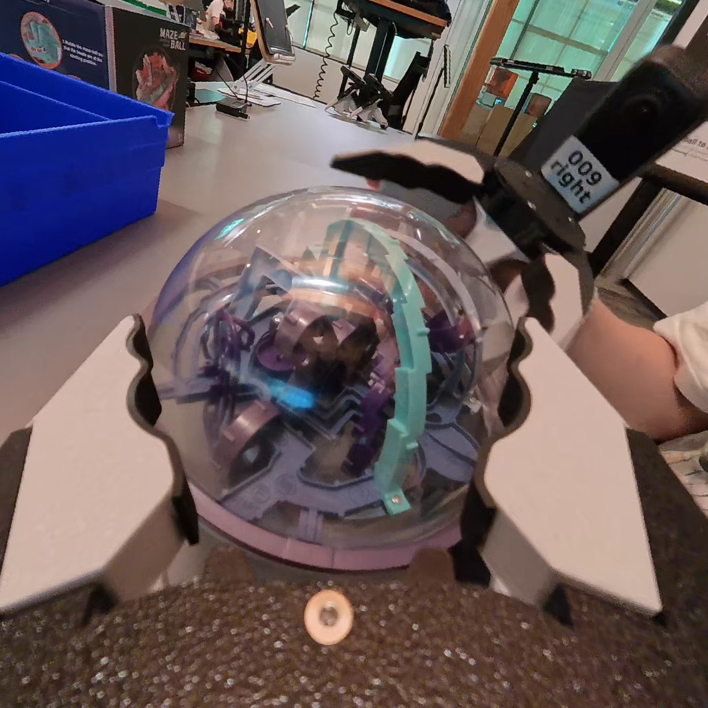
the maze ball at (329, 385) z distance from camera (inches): 4.5
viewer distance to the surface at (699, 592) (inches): 2.4
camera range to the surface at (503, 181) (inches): 9.3
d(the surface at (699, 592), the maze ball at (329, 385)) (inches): 3.2
